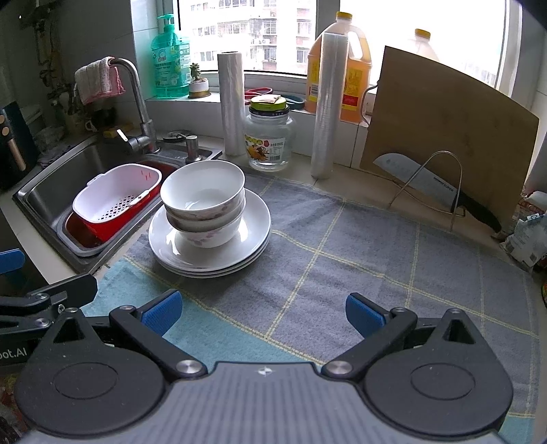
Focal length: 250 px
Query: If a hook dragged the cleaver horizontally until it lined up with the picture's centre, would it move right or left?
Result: left
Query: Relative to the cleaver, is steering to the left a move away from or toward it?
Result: away from
